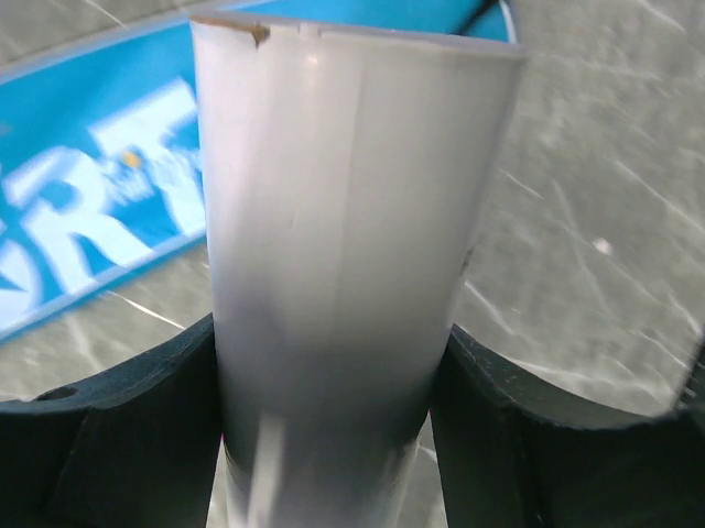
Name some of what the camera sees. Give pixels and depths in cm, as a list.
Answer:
- teal bag lettered SPORT (100,210): 33.3 cm
- shuttlecock (353,220): 7.9 cm

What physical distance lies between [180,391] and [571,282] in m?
0.264

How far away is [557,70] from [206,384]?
304 millimetres

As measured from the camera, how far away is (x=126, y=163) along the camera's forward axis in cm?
32.3

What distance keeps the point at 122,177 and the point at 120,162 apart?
11mm

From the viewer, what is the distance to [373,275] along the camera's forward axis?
0.281ft

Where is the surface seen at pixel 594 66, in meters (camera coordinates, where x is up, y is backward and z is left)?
(0.135, -0.288, -0.164)

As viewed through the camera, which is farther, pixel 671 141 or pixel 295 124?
pixel 671 141

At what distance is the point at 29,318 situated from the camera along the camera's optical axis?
0.359 metres

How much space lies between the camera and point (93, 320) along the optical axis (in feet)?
1.185

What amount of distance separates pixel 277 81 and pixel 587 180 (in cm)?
27.9

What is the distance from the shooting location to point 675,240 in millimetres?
271

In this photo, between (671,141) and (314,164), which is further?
(671,141)

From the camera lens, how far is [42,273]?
34.6 cm

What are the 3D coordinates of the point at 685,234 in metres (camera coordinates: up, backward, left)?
(0.020, -0.270, -0.212)

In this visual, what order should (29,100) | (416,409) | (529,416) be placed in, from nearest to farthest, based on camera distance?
(529,416) → (416,409) → (29,100)

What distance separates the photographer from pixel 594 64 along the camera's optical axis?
0.288m

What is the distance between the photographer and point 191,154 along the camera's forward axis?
0.316 meters
